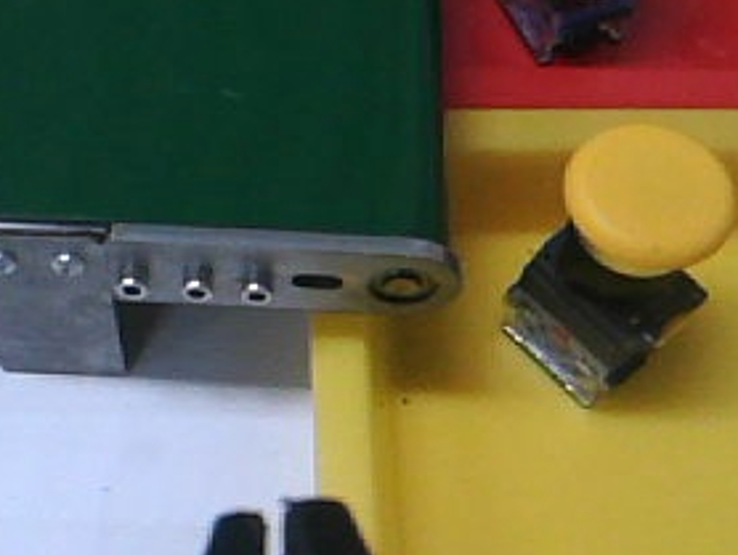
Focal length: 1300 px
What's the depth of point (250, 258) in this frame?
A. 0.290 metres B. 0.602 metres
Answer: A
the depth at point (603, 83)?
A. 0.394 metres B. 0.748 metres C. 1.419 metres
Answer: A
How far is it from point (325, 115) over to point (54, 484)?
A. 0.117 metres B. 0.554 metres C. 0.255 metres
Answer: A
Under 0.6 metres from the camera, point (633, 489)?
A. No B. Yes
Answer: B
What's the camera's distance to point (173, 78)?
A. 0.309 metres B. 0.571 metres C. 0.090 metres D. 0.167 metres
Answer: A
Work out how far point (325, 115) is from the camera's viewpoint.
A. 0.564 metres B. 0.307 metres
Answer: B
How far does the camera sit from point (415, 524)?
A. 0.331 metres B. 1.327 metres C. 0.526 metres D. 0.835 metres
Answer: A
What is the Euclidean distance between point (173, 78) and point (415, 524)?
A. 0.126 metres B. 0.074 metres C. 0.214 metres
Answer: A
